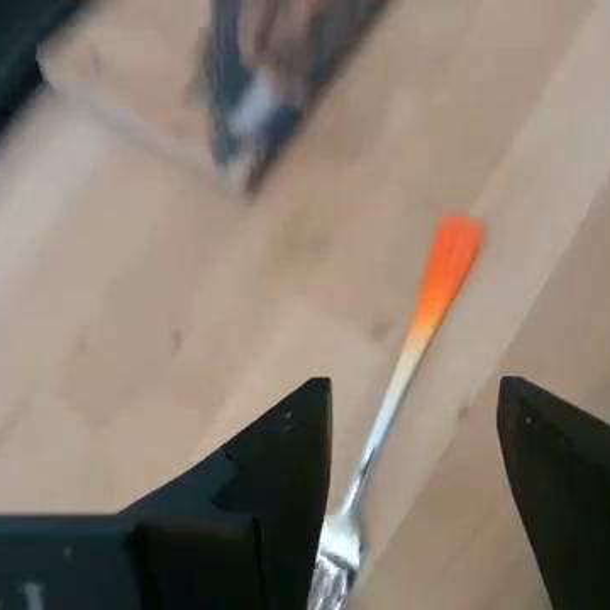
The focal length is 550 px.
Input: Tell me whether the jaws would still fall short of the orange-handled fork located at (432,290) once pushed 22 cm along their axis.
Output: No
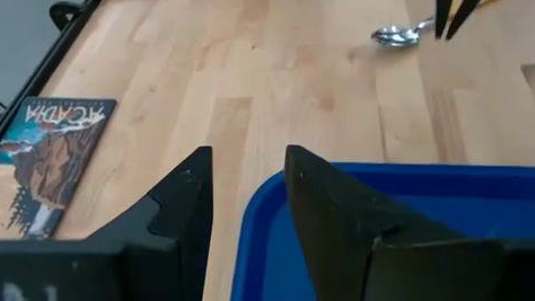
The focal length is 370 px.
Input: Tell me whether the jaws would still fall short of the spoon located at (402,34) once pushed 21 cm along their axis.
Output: Yes
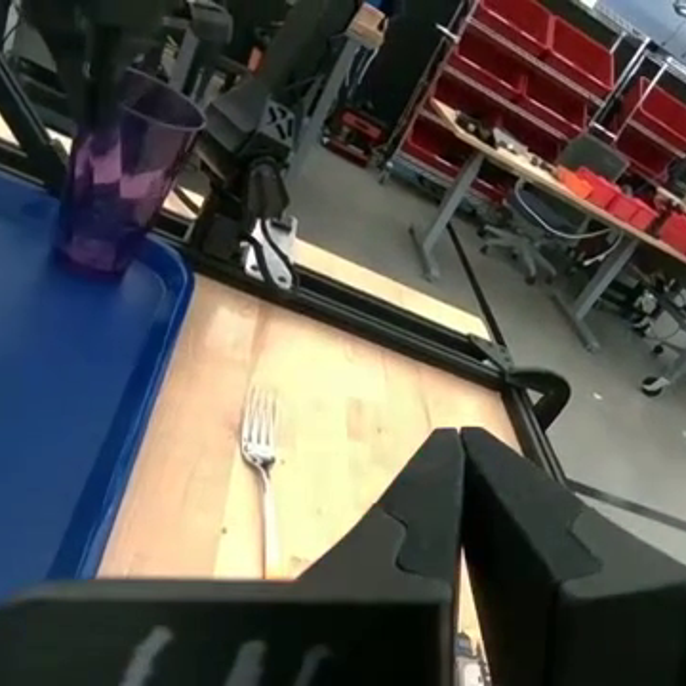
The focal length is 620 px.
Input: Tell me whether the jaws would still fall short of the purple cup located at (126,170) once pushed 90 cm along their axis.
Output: No
